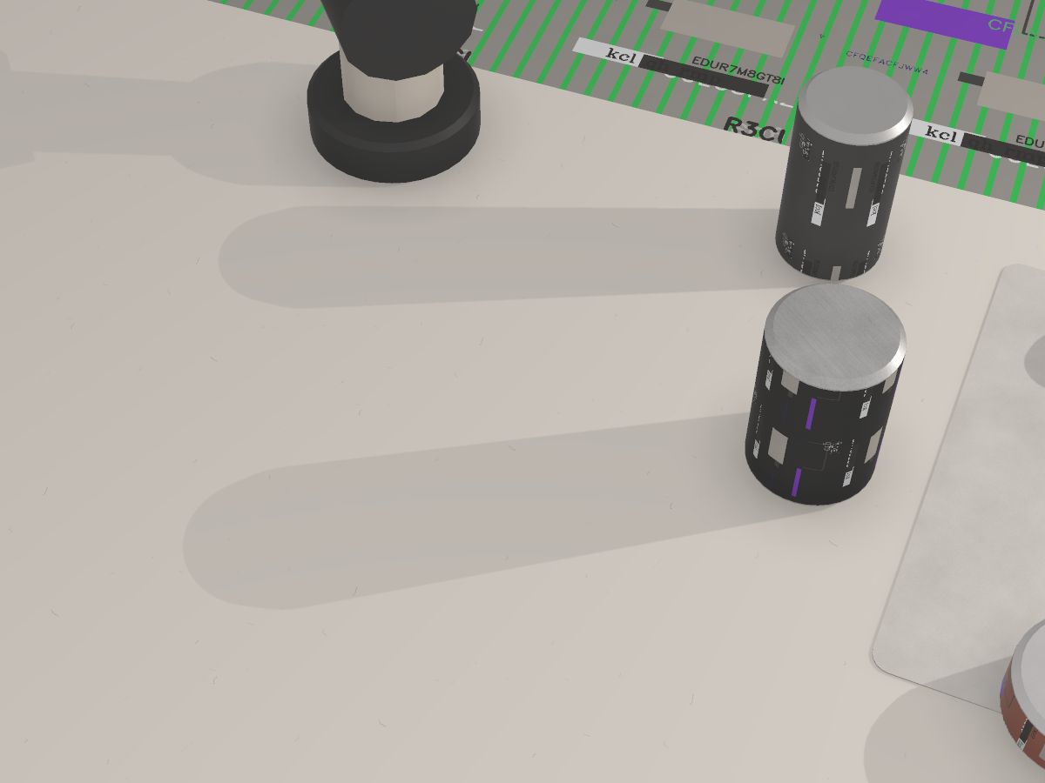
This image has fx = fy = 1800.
Input: Estimate the camera's range to the can near (842, 172). A rough figure will do.
Output: Looks like 1036 mm.
Input: Estimate the camera's range to pixel (357, 37). A rough figure will do.
Output: Looks like 1066 mm.
Input: Estimate the camera's range to pixel (802, 340). A rough figure will do.
Output: Looks like 935 mm.
